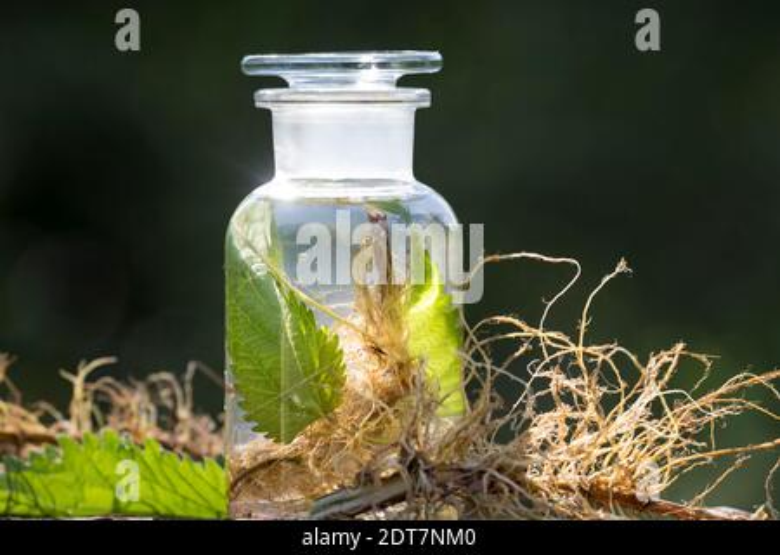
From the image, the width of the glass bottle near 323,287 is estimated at 5 cm.
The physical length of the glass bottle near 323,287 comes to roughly 11 cm.
